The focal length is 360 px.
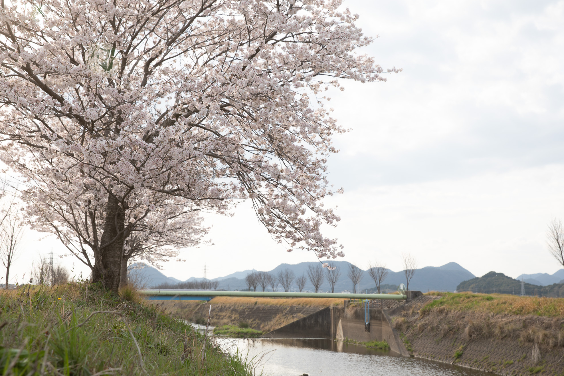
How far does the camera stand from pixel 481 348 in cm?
1812

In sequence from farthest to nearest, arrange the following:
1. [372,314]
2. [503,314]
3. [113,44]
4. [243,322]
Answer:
[243,322], [372,314], [503,314], [113,44]

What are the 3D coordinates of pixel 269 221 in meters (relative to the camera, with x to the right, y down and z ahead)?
(-0.33, 0.88, 9.67)

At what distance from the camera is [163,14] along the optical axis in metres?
9.73

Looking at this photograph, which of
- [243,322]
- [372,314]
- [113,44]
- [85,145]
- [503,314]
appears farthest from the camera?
[243,322]

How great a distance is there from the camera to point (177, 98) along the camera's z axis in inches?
353

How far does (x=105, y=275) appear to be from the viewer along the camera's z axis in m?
9.87

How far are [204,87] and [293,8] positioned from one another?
292cm

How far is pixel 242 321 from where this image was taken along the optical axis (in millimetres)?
37979

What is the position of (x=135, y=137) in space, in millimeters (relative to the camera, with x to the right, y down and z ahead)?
(-3157, -1081, 7812)

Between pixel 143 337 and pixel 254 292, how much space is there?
3943cm

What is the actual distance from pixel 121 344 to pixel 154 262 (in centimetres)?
2278

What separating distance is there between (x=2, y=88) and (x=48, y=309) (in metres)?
4.79

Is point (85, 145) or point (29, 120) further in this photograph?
point (29, 120)

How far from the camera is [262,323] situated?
36.6m

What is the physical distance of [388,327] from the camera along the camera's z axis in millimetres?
25461

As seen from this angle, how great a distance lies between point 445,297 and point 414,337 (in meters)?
3.51

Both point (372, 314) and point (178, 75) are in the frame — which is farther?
point (372, 314)

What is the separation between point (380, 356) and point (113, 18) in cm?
2234

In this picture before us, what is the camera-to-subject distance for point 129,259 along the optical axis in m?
23.9

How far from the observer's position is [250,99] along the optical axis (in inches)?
351

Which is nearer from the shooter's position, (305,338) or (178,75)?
(178,75)

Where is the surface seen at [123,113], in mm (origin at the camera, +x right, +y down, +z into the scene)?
(-3523, -1663, 8074)
